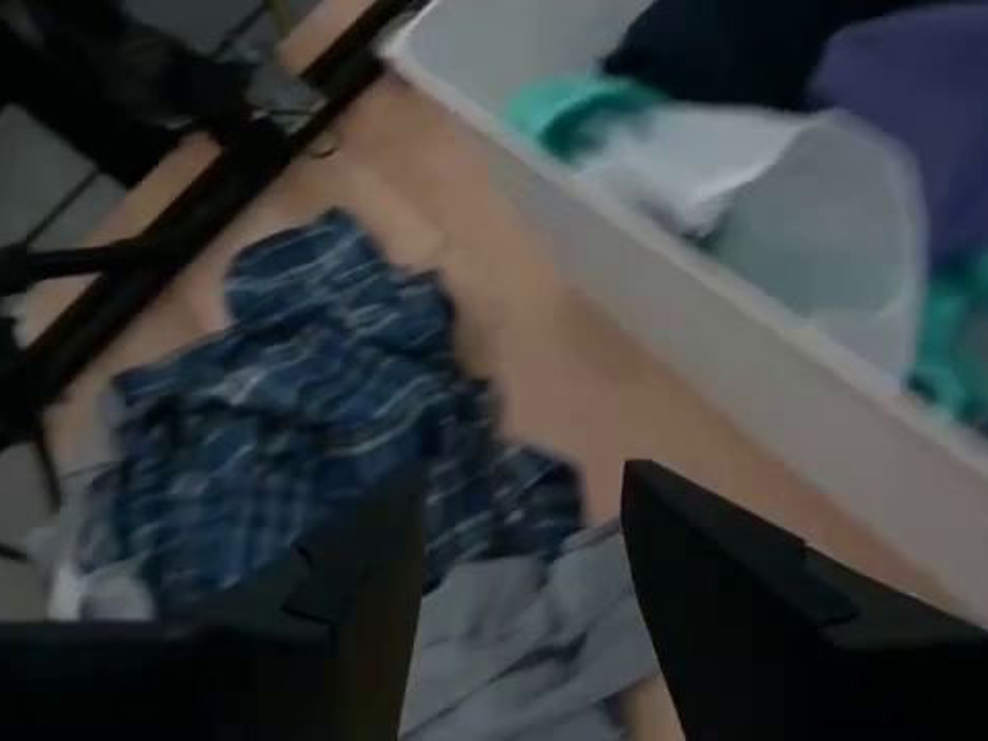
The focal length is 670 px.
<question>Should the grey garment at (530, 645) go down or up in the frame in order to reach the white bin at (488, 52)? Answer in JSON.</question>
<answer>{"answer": "up"}</answer>
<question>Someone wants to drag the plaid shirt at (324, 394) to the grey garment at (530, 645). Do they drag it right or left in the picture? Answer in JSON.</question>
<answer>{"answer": "right"}</answer>
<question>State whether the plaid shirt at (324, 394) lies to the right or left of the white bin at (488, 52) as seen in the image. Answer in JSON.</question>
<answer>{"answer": "left"}</answer>
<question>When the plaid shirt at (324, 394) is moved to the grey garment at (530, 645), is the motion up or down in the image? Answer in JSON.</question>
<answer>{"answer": "down"}</answer>
